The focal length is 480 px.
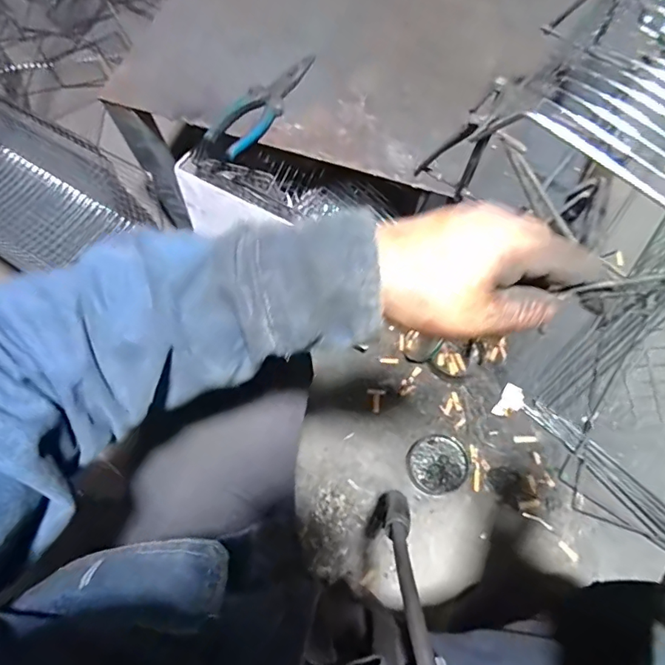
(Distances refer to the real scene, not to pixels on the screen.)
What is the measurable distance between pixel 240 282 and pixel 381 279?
0.07 m

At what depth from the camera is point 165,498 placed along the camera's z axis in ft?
1.28

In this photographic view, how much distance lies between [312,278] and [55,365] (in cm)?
12.7

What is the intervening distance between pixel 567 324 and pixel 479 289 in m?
0.73

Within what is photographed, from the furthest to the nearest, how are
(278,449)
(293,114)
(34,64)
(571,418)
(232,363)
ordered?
(34,64) → (571,418) → (293,114) → (278,449) → (232,363)

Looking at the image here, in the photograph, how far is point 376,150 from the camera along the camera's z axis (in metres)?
0.59

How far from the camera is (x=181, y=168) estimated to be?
710 millimetres

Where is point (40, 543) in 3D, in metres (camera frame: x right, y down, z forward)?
(-0.142, 0.103, 0.233)

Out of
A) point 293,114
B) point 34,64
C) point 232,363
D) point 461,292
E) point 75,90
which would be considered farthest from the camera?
point 75,90

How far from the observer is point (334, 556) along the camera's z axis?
2.529 feet

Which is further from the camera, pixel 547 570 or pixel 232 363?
pixel 547 570

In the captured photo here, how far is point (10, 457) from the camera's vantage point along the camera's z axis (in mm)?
199

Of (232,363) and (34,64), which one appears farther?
(34,64)

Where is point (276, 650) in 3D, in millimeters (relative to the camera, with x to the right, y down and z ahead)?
(-26, 152, 228)

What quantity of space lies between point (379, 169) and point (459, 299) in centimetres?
38.6

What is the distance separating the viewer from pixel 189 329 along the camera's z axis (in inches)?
9.35

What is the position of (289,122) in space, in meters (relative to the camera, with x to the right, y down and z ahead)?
(-0.054, -0.262, 0.598)

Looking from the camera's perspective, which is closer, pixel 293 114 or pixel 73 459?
pixel 73 459

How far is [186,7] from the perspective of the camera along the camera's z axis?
62.7cm

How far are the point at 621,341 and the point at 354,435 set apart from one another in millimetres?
511

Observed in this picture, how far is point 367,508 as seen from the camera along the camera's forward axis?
80.0 centimetres

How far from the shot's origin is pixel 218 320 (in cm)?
24.1

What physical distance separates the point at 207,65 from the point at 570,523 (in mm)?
883
